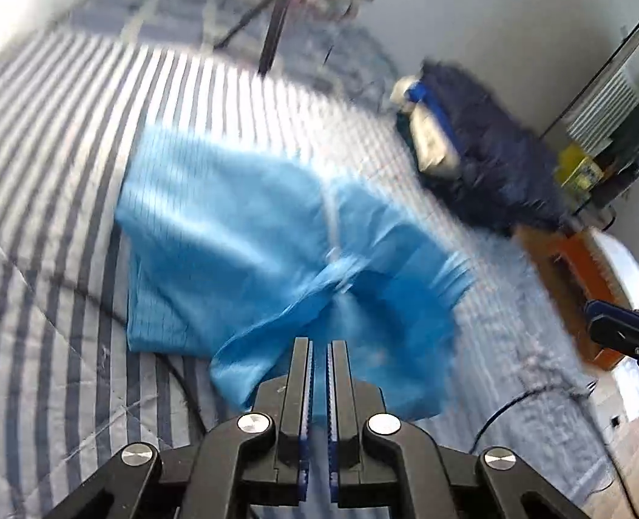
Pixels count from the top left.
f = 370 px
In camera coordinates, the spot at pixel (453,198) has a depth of 59.9 cm.
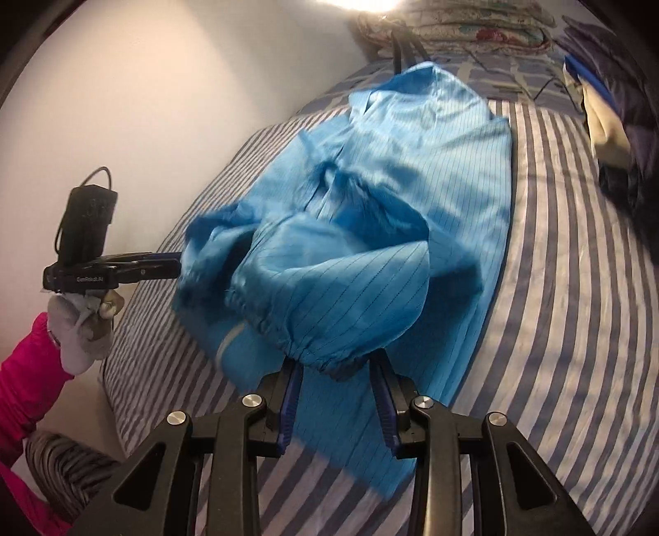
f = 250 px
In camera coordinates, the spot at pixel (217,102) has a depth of 43.6 cm.
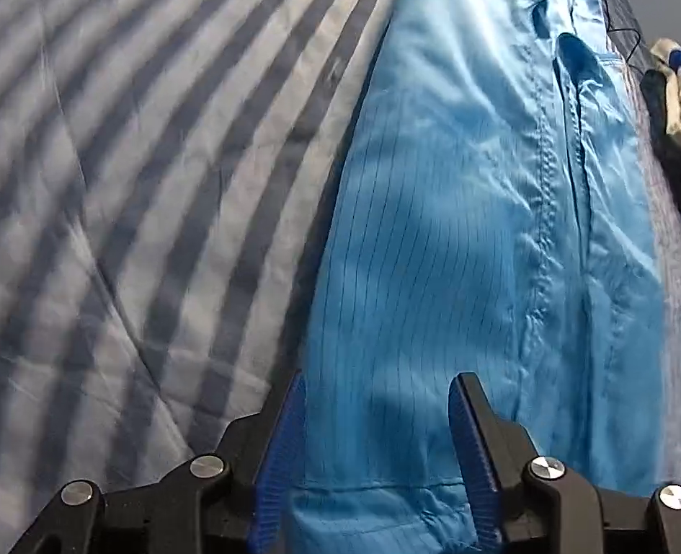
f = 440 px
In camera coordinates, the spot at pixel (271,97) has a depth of 17.1 cm.
